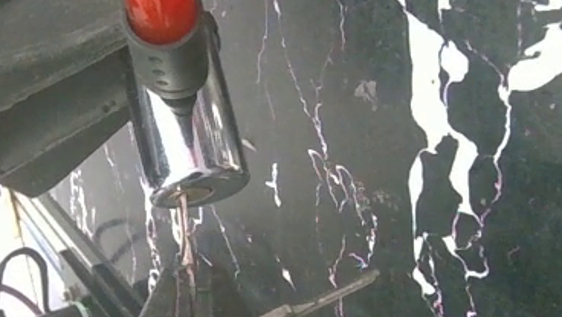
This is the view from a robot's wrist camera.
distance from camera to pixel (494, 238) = 0.15 m.
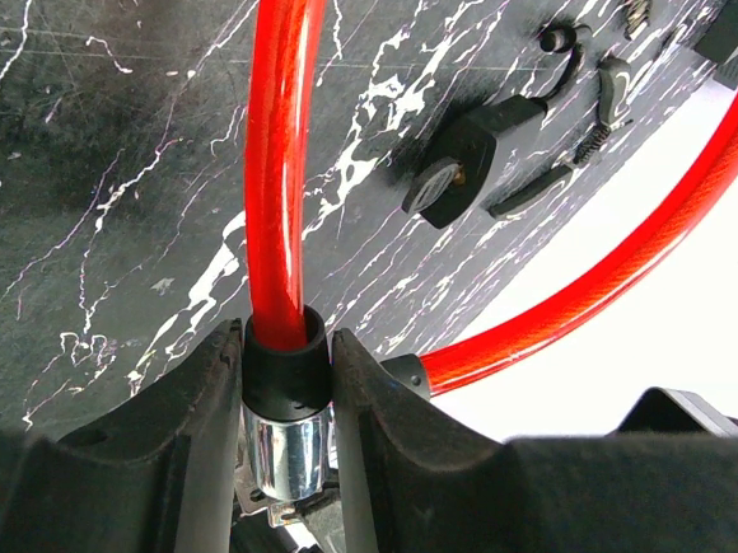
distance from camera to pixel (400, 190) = 0.26 m.
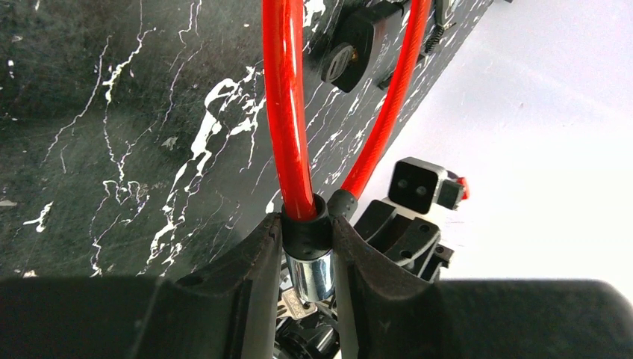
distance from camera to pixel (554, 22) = 0.57 m.
